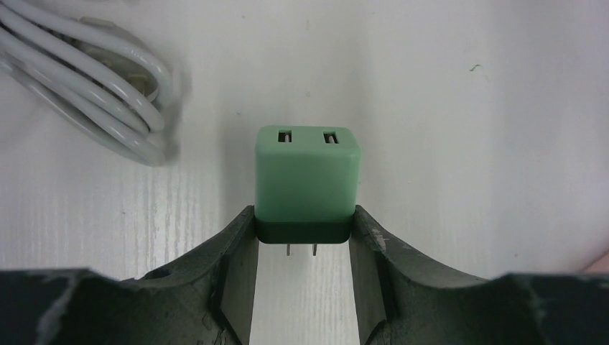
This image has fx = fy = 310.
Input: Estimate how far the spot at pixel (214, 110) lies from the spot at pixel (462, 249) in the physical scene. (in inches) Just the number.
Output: 7.2
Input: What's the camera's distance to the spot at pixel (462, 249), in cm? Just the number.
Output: 21.0
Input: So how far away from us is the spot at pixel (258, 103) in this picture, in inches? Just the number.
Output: 7.2
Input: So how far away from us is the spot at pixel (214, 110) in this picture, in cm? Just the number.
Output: 17.6
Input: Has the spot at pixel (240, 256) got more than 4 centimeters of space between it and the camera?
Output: yes
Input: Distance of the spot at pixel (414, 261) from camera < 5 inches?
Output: yes
